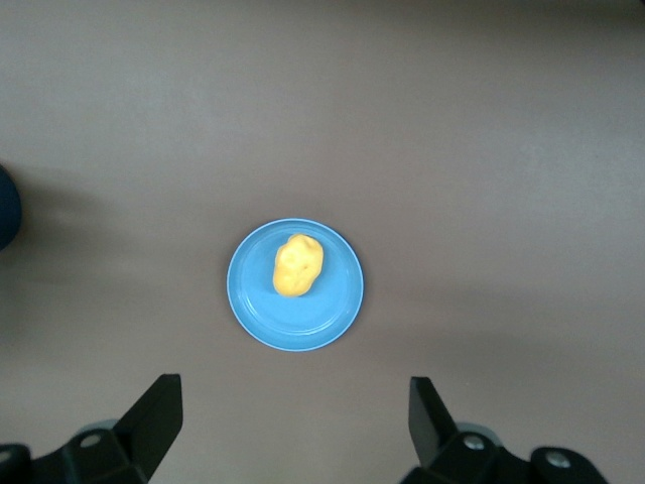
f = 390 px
Camera-to-point at (348,323) range? In cm, please.
=> 58.4
does the potato sit further than 20 centimeters away from the lens
=> yes
Give the depth of the point at (44,332) relative to the camera. In cm, please.
=> 61.7
How far is the blue plate from me, looking through this camera? In cm, please.
=> 59.4
